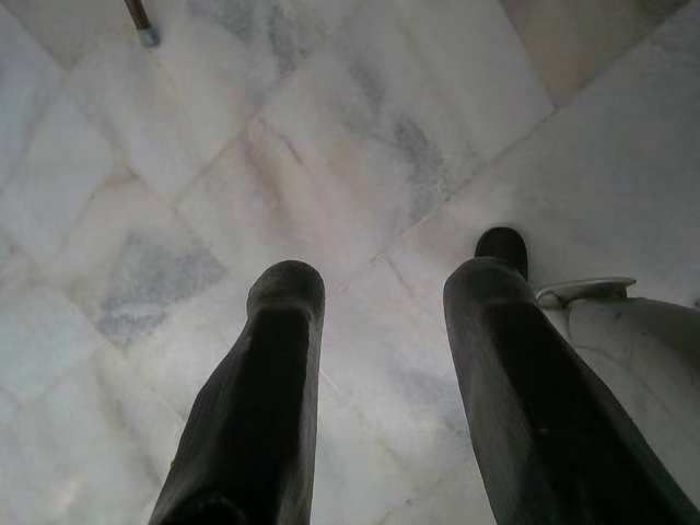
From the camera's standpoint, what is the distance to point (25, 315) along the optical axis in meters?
0.762

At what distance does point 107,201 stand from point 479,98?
57.7 centimetres

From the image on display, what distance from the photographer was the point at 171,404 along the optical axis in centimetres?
73.1

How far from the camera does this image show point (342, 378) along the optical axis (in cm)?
67.0

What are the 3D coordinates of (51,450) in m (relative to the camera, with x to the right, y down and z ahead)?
(-0.538, 0.334, 0.792)

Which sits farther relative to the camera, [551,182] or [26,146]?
[26,146]

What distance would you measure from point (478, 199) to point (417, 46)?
0.712ft

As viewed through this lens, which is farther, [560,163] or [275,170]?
[275,170]

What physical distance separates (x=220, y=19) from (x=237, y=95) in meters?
0.108

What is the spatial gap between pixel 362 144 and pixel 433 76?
128 mm

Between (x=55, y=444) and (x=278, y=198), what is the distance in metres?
0.606

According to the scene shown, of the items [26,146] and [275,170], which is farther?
[26,146]

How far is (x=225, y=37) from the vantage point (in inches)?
24.88

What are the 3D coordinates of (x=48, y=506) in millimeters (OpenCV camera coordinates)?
(-554, 443, 809)

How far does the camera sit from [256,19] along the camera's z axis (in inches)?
24.46

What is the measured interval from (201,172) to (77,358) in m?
0.393

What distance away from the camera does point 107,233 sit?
711mm

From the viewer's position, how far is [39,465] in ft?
2.625

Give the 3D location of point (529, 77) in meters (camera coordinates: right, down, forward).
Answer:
(0.222, -0.235, 0.567)

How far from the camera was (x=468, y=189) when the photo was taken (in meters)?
0.597

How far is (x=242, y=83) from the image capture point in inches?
25.03
